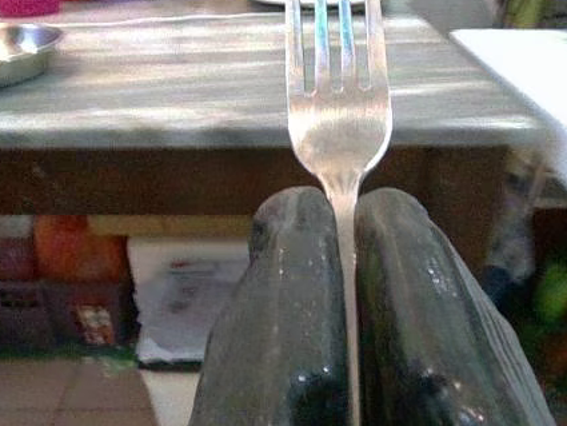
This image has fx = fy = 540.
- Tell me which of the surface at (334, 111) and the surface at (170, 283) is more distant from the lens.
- the surface at (170, 283)
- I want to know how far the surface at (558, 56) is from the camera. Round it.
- 0.54 m
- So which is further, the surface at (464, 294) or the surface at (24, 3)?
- the surface at (24, 3)
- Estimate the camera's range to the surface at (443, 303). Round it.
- 0.06 m
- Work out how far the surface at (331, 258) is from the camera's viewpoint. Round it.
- 0.07 m
